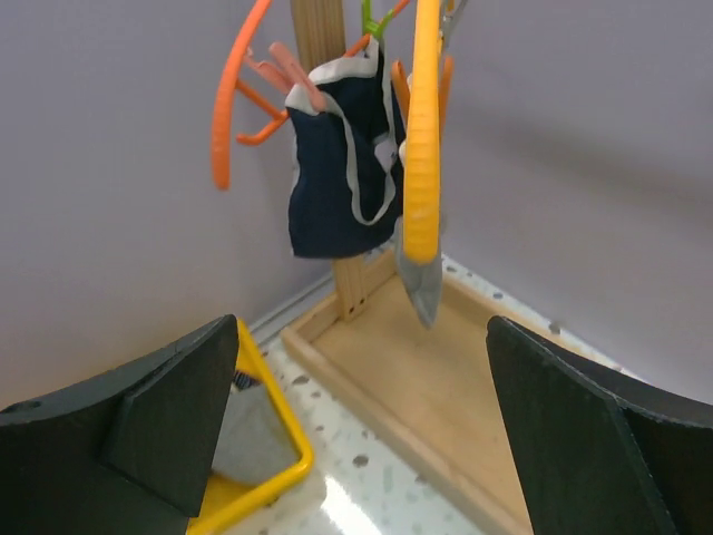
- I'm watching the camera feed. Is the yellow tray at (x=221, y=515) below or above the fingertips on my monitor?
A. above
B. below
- B
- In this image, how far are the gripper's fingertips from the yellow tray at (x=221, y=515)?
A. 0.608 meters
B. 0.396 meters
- B
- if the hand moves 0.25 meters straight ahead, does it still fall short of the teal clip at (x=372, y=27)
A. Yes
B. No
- A
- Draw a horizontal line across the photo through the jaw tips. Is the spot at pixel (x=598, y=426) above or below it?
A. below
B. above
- A
